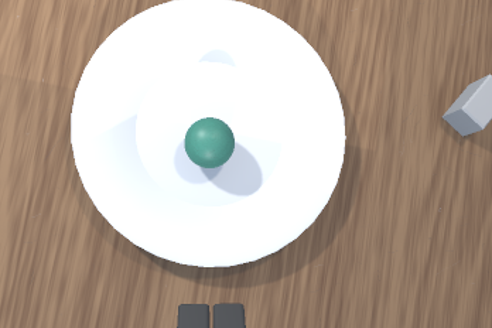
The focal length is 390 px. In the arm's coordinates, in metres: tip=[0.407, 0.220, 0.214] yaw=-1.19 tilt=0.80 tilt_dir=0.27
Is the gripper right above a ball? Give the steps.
Ball: pixel (209, 143)
Where the gripper would land, going straight down: (188, 276)
Error right in the image ≈ 0.011 m
Error up in the image ≈ 0.081 m
Image right, in the arm's axes = (cos(yaw), sin(yaw)) = (cos(-1.19), sin(-1.19)) = (0.372, -0.928)
Image up, in the arm's axes = (-sin(yaw), cos(yaw)) = (0.928, 0.372)
Move = error right × image right + error up × image up = 0.011 × (0.372, -0.928) + 0.081 × (0.928, 0.372) = (0.079, 0.020) m
Target = tip + move = (0.407, 0.220) + (0.079, 0.020) = (0.486, 0.240) m
Distance to move = √(0.079² + 0.020²) = 0.081 m
Lined up (within 0.02 m)? 0.081 ≥ 0.02, so no
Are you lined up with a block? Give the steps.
Block: pixel (477, 105)
Where the gripper would land, going straight down: (188, 276)
Error right in the image ≈ 0.197 m
Error up in the image ≈ 0.114 m
Image right, in the arm's axes = (cos(yaw), sin(yaw)) = (cos(-1.19), sin(-1.19)) = (0.372, -0.928)
Image up, in the arm's axes = (-sin(yaw), cos(yaw)) = (0.928, 0.372)
Move = error right × image right + error up × image up = 0.197 × (0.372, -0.928) + 0.114 × (0.928, 0.372) = (0.179, -0.140) m
Target = tip + move = (0.407, 0.220) + (0.179, -0.140) = (0.586, 0.080) m
Distance to move = √(0.179² + (-0.140)²) = 0.227 m
Lined up (within 0.02 m)? 0.227 ≥ 0.02, so no
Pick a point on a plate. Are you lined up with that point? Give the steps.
Plate: pixel (185, 85)
Where the gripper would land, going straight down: (188, 276)
Error right in the image ≈ -0.001 m
Error up in the image ≈ 0.129 m
Image right, in the arm's axes = (cos(yaw), sin(yaw)) = (cos(-1.19), sin(-1.19)) = (0.372, -0.928)
Image up, in the arm's axes = (-sin(yaw), cos(yaw)) = (0.928, 0.372)
Move = error right × image right + error up × image up = -0.001 × (0.372, -0.928) + 0.129 × (0.928, 0.372) = (0.119, 0.049) m
Target = tip + move = (0.407, 0.220) + (0.119, 0.049) = (0.526, 0.269) m
Distance to move = √(0.119² + 0.049²) = 0.129 m
Lined up (within 0.02 m)? 0.129 ≥ 0.02, so no
